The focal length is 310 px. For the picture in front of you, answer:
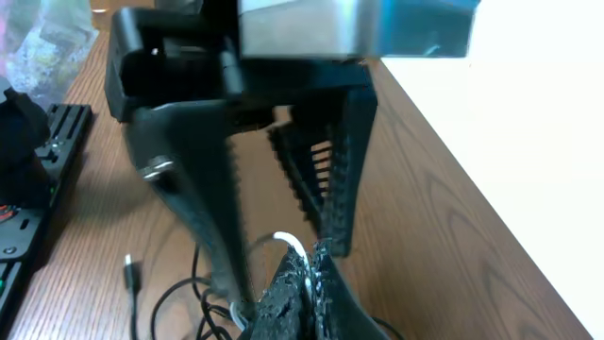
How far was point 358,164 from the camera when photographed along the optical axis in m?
0.14

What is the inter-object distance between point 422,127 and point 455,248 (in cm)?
33.5

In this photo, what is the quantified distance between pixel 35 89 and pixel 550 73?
1.19m

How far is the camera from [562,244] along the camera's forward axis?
0.48 metres

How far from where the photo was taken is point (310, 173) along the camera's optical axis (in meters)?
0.17

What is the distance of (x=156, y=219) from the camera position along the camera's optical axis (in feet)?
1.43

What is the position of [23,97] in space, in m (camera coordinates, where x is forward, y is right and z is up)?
(0.326, -0.297, 0.076)

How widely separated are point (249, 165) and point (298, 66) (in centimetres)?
43.5

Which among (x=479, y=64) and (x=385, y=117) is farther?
(x=385, y=117)

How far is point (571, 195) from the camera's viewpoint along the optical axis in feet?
1.52

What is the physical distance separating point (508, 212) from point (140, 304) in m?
0.61

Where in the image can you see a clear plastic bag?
(47, 38)

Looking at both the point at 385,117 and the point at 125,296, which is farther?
the point at 385,117

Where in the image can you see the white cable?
[293,242]

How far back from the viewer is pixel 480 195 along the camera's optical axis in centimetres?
60.6

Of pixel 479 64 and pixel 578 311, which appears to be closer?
pixel 578 311

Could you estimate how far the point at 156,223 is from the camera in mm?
431

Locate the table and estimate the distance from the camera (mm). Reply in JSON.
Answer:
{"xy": [415, 227], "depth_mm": 518}

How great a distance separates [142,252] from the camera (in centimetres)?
39.8

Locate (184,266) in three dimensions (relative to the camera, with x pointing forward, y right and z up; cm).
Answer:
(39.6, -14.9, -12.8)
